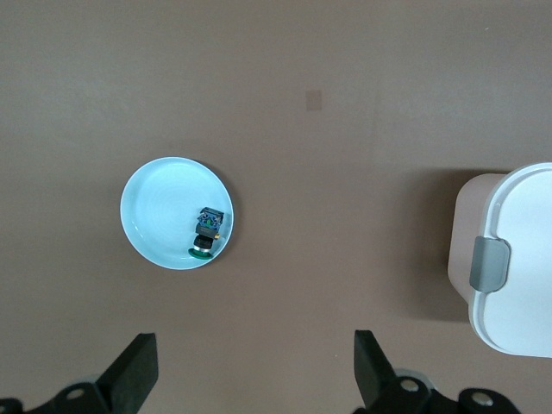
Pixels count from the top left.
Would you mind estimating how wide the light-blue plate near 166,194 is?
185 mm.
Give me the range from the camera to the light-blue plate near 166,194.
546 mm.
